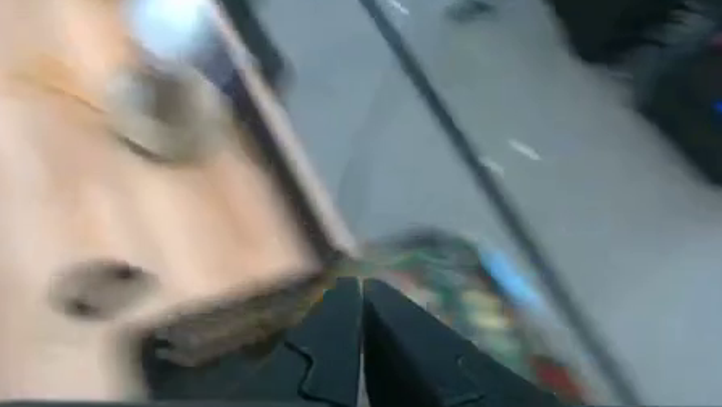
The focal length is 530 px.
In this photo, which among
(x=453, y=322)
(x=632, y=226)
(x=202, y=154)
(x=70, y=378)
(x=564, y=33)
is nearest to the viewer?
(x=453, y=322)

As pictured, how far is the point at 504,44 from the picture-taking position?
2.064 m

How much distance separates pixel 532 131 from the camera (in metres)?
1.883

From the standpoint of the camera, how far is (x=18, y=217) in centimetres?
37.9

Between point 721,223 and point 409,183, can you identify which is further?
point 721,223

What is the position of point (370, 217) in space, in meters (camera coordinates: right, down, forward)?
(0.024, 0.039, 1.478)

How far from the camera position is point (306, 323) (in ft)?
0.262

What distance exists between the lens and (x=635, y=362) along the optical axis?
61.61 inches

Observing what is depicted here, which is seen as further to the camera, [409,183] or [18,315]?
[409,183]

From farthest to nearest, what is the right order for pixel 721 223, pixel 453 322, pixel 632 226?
pixel 721 223 → pixel 632 226 → pixel 453 322

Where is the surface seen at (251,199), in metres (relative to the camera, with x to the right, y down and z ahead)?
(-0.098, -0.003, 0.456)

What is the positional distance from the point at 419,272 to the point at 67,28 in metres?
0.453

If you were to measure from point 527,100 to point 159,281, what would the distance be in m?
1.780

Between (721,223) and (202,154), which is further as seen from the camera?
(721,223)

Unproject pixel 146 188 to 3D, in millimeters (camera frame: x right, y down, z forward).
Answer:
(-181, -13, 426)

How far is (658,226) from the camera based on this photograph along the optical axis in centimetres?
187.1

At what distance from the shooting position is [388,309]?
8.7 centimetres

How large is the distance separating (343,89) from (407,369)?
1649mm

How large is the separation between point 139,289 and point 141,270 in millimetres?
16

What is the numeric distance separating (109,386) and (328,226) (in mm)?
209

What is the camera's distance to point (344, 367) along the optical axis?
6.7 centimetres

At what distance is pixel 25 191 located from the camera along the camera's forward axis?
389 mm

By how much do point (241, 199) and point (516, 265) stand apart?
1269 mm
